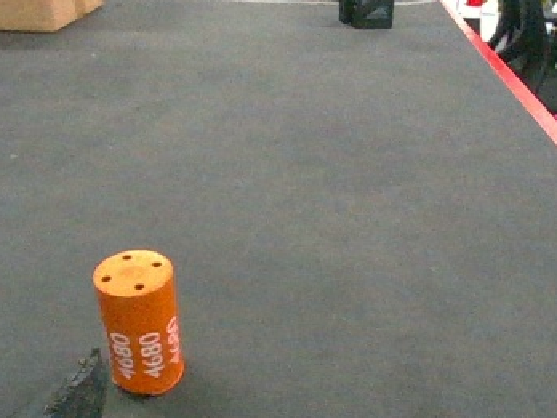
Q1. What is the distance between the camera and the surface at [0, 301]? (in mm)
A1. 469 mm.

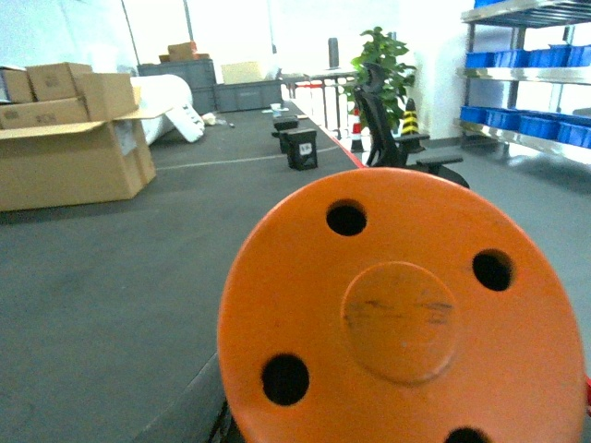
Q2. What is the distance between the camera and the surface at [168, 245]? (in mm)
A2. 862 mm.

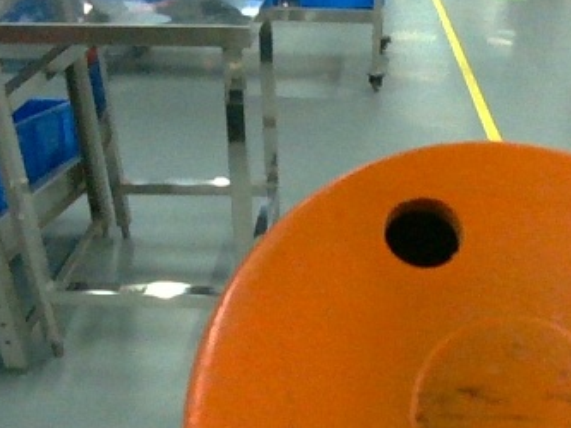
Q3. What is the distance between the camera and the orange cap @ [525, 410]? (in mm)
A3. 71 mm.

